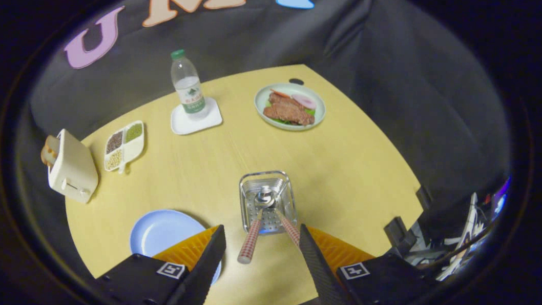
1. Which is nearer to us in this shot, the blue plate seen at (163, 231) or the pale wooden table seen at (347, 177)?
blue plate
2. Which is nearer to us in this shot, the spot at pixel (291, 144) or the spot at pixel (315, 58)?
spot at pixel (291, 144)
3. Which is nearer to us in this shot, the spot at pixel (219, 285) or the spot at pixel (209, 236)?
spot at pixel (209, 236)
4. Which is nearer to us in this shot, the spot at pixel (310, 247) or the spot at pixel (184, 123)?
spot at pixel (310, 247)
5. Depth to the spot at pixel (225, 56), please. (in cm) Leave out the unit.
53.7
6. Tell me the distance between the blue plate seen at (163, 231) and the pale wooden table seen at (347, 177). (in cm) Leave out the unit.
43.4
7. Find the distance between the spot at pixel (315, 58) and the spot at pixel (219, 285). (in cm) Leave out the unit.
100.8
